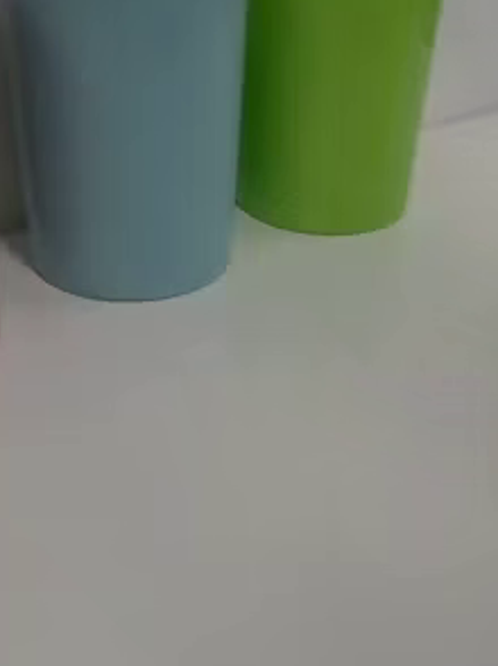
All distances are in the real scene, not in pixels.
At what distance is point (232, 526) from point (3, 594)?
112mm

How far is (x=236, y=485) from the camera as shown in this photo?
1.525 ft

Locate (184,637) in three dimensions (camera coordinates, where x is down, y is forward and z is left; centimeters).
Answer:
(13.2, 37.8, 2.8)

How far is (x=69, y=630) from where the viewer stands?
38.0cm

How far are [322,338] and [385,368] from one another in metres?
0.052

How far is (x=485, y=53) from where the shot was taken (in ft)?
3.049

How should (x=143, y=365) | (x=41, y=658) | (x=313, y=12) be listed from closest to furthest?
(x=41, y=658)
(x=143, y=365)
(x=313, y=12)

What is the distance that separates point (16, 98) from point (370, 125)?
0.257 metres

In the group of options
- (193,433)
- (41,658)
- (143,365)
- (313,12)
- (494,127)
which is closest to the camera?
(41,658)

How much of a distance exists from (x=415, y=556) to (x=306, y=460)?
86 millimetres

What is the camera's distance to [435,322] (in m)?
0.615

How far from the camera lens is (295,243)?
707mm

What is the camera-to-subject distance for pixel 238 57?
0.583m

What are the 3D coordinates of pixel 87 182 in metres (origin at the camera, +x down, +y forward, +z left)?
(-0.096, 0.576, 0.103)

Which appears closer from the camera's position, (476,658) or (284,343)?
(476,658)

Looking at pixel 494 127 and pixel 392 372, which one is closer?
pixel 392 372

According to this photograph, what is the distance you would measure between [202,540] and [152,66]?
0.281m

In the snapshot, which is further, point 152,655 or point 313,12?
point 313,12

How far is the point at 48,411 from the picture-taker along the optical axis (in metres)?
0.517

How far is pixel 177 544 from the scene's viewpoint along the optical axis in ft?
1.397

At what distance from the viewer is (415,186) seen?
2.645 feet

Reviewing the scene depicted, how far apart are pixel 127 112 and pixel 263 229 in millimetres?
203

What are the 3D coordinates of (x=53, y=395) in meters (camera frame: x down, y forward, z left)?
(0.037, 0.530, 0.116)
